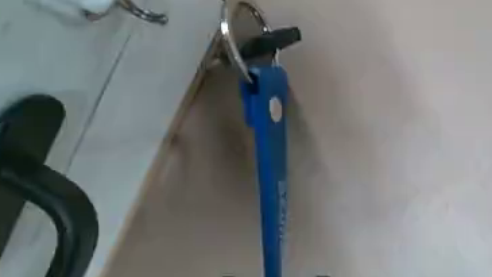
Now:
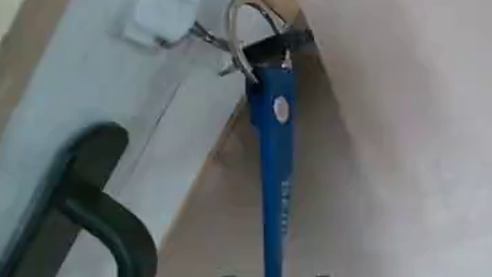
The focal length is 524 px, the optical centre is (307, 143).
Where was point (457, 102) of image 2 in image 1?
[402, 72]
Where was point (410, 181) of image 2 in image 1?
[362, 153]
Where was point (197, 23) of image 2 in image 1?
out of view
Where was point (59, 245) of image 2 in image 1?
[5, 217]
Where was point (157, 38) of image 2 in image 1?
[80, 9]
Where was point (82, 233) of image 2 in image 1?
[27, 205]
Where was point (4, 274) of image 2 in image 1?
out of view
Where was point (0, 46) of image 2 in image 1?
out of view
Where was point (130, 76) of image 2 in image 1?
[58, 48]
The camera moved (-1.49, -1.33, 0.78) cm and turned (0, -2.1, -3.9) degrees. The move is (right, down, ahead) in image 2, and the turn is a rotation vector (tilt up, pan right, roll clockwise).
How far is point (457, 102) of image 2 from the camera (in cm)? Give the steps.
Same point in image 1: (402, 72)
Lens distortion: small
With the camera's turn undone = (402, 72) rotated by (0, 2.1, 3.9) degrees = (427, 79)
Disparity in x = 427 - 457 = -30 px
Pixels from centre = 427 - 307 = 120 px
Depth = (focal length · move right - pixels from centre · move ahead) / disparity = (524 · (-1.49) - 120 · 0.78) / (-30) = (-780.76 - 93.6) / (-30) = -874.36 / (-30) = 29.1 cm
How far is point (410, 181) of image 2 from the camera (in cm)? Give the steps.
Same point in image 1: (362, 153)
Lens distortion: small
With the camera's turn undone = (362, 153) rotated by (0, 2.1, 3.9) degrees = (381, 157)
Disparity in x = 381 - 410 = -29 px
Pixels from centre = 381 - 307 = 74 px
Depth = (focal length · move right - pixels from centre · move ahead) / disparity = (524 · (-1.49) - 74 · 0.78) / (-29) = (-780.76 - 57.72) / (-29) = -838.48 / (-29) = 28.9 cm
